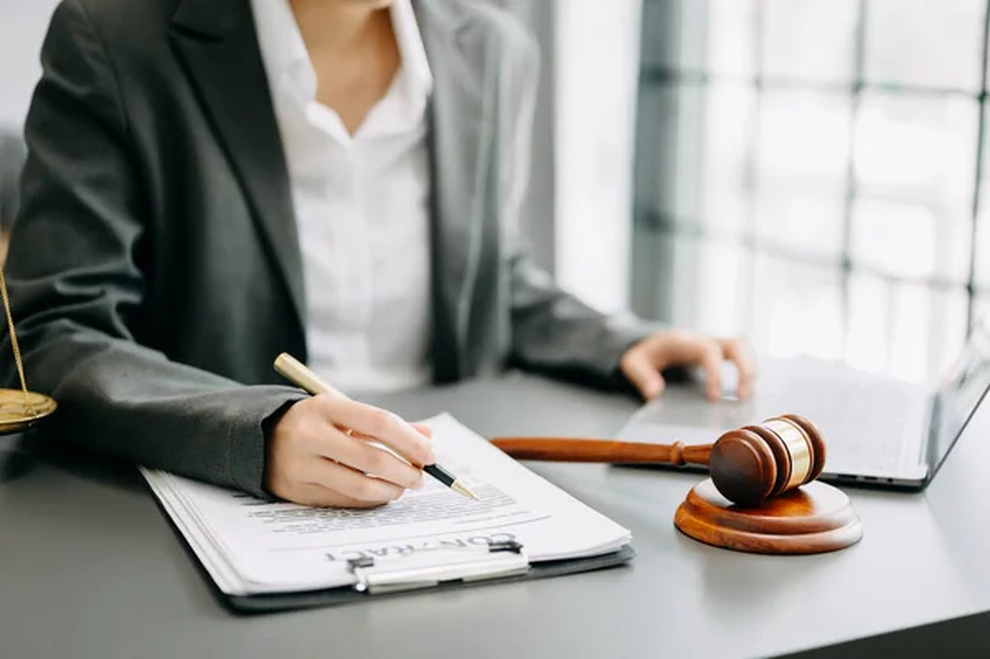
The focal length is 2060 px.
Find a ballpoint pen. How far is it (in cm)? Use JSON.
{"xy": [322, 387], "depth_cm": 116.6}
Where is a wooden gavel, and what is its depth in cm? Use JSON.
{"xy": [726, 458], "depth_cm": 109.8}
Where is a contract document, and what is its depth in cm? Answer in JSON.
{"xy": [386, 529], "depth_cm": 109.6}
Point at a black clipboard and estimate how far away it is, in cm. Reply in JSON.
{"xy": [431, 583], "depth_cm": 103.7}
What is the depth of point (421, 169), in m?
1.568
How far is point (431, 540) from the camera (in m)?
1.076
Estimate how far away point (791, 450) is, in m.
1.103
